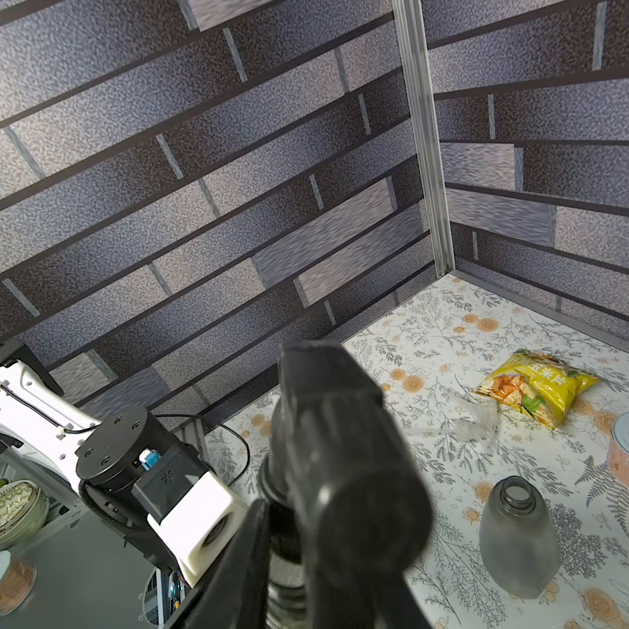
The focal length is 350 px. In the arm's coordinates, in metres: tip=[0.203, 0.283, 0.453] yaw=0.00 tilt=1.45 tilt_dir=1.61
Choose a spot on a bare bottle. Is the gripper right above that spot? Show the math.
Bare bottle: pixel (521, 553)
Where the gripper would land: (306, 518)
Gap right in the picture ≈ 0.113 m
Gap up in the picture ≈ 0.125 m (measured in the arm's xy plane; from this camera angle, the point appears below the landing spot)
Picture right, in the arm's axes = (cos(yaw), sin(yaw)) = (cos(0.00), sin(0.00)) = (1.000, 0.000)
Picture up, in the arm's axes = (-sin(yaw), cos(yaw)) = (0.000, 1.000)
Move = gap right · picture right + gap up · picture up = 0.113 · (1.000, 0.000) + 0.125 · (0.000, 1.000) = (0.113, 0.125) m
Target = tip + move = (0.203, 0.283) + (0.113, 0.125) = (0.316, 0.408) m
Length of the move = √(0.113² + 0.125²) = 0.169 m
Lined up (within 0.02 m)? 0.169 ≥ 0.02, so no
